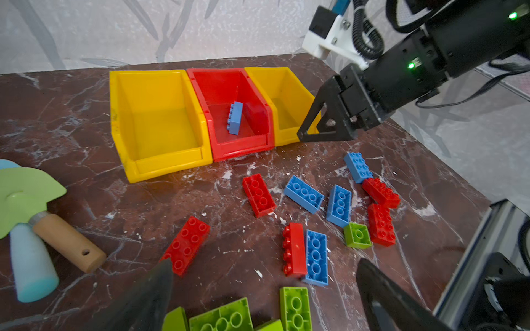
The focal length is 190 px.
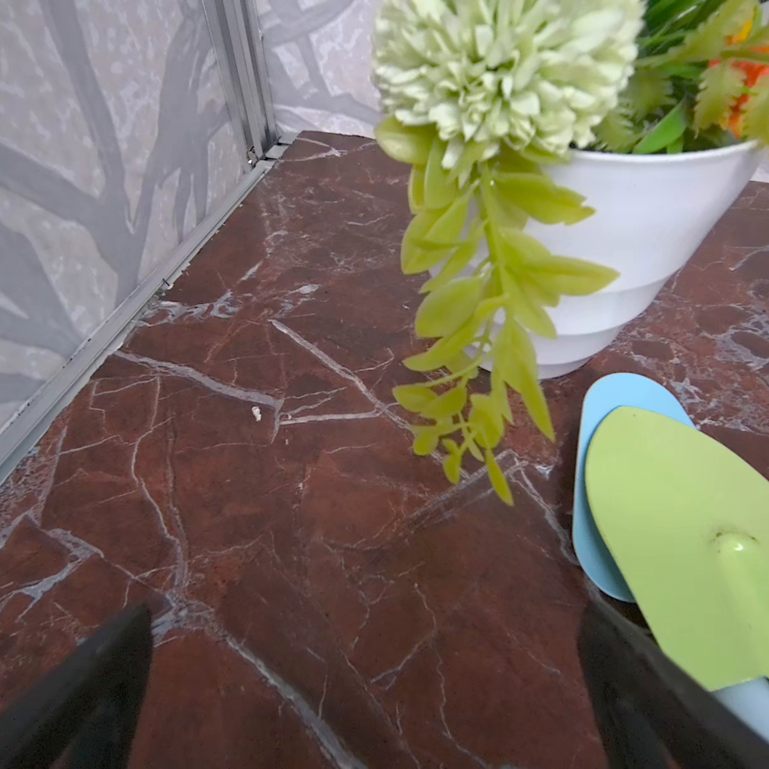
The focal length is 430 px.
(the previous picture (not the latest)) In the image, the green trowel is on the left.
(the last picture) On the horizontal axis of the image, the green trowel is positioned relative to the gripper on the right.
